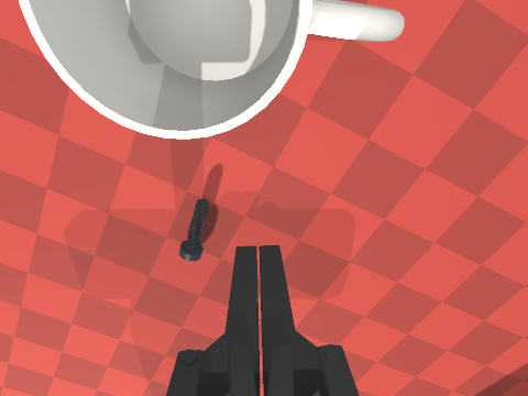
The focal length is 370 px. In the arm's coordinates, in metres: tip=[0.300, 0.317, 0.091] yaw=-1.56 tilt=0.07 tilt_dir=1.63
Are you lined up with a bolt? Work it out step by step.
Bolt: at (193, 245)
Going straight down, the gripper lands at: (264, 186)
Gap right in the picture ≈ -0.045 m
Gap up in the picture ≈ -0.038 m
Picture right, in the arm's axes = (cos(yaw), sin(yaw)) = (cos(-1.56), sin(-1.56)) = (0.011, -1.000)
Picture up, in the arm's axes = (-sin(yaw), cos(yaw)) = (1.000, 0.011)
Move = gap right × picture right + gap up × picture up = -0.045 × (0.011, -1.000) + (-0.038) × (1.000, 0.011) = (-0.038, 0.045) m
Target = tip + move = (0.300, 0.317) + (-0.038, 0.045) = (0.262, 0.362) m
Length of the move = √((-0.038)² + 0.045²) = 0.059 m
Lined up (within 0.02 m)? 0.059 ≥ 0.02, so no
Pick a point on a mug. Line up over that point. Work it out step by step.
Mug: at (189, 54)
Going straight down, the gripper lands at: (264, 186)
Gap right in the picture ≈ -0.036 m
Gap up in the picture ≈ 0.077 m
Picture right, in the arm's axes = (cos(yaw), sin(yaw)) = (cos(-1.56), sin(-1.56)) = (0.011, -1.000)
Picture up, in the arm's axes = (-sin(yaw), cos(yaw)) = (1.000, 0.011)
Move = gap right × picture right + gap up × picture up = -0.036 × (0.011, -1.000) + 0.077 × (1.000, 0.011) = (0.077, 0.037) m
Target = tip + move = (0.300, 0.317) + (0.077, 0.037) = (0.377, 0.354) m
Length of the move = √(0.077² + 0.037²) = 0.085 m
Already lined up (within 0.02 m)? 0.085 ≥ 0.02, so no
